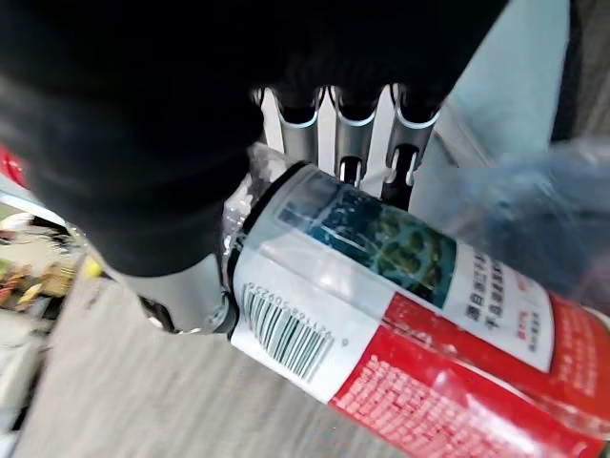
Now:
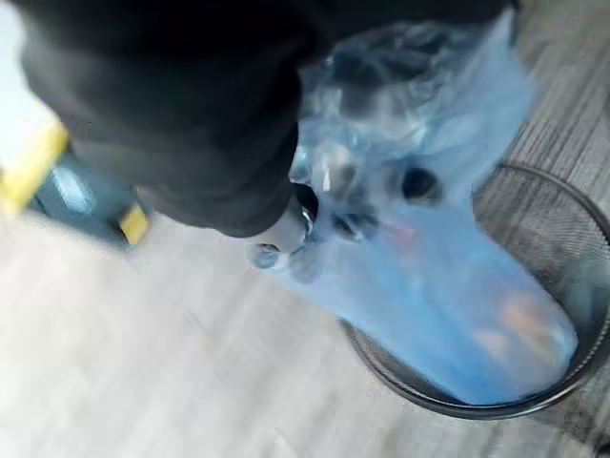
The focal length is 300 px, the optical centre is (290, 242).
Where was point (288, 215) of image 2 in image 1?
moved
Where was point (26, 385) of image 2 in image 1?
out of view
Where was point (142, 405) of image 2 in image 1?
out of view
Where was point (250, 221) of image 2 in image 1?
on the gripper
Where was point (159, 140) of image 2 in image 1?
on the gripper
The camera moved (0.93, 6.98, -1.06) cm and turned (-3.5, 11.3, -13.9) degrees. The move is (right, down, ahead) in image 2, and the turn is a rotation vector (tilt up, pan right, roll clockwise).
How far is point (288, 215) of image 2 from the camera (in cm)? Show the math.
Match in image 1: it moved, so can't triangulate
Depth ~ 11.1 cm
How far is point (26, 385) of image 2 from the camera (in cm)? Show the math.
Match in image 1: out of view, so can't triangulate
Depth ~ 93.6 cm
